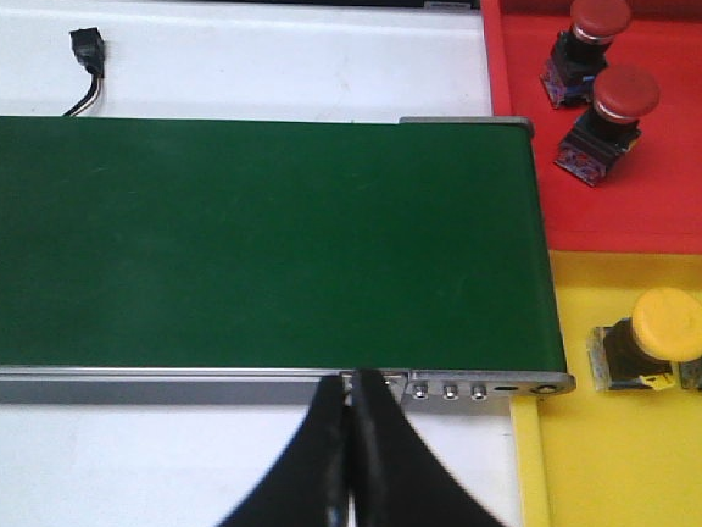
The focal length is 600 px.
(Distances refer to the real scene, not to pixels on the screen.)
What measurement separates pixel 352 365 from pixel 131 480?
144mm

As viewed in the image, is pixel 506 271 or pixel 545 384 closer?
pixel 545 384

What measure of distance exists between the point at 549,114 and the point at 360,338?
251 millimetres

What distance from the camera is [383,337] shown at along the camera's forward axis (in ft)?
0.966

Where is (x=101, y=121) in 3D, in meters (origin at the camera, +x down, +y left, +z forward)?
(-0.082, 0.143, 0.345)

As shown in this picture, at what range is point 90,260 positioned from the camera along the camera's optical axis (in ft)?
1.010

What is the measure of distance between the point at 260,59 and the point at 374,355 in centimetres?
27.6

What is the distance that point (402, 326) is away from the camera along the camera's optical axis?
0.297 m

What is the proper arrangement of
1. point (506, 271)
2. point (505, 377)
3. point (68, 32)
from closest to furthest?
1. point (505, 377)
2. point (506, 271)
3. point (68, 32)

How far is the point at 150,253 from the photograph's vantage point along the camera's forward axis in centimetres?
31.1

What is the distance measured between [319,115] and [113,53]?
16.8 cm

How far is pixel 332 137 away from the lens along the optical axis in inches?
13.58

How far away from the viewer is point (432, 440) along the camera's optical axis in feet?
1.119

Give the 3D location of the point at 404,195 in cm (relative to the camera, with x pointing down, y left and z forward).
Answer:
(-3.7, -2.9, 32.9)

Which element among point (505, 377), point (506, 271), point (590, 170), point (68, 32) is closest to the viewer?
point (505, 377)

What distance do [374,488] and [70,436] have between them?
0.314 meters

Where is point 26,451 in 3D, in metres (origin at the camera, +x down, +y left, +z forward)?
(0.103, 0.178, 0.333)

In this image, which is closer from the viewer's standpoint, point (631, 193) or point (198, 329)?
point (198, 329)

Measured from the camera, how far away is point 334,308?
0.986ft

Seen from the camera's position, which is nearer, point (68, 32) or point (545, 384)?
point (545, 384)

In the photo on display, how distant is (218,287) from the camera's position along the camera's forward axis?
30.4cm

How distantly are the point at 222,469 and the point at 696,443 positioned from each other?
26.4cm

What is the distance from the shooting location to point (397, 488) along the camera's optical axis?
0.246ft
